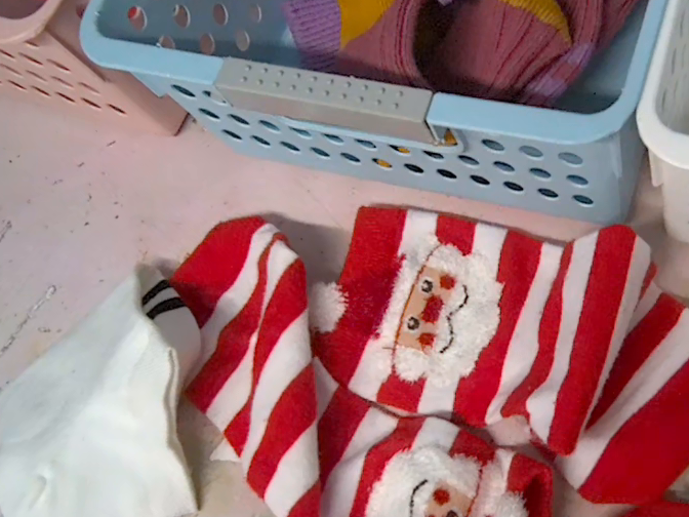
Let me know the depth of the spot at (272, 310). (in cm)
around 29.6 centimeters
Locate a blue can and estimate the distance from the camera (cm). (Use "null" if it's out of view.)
null
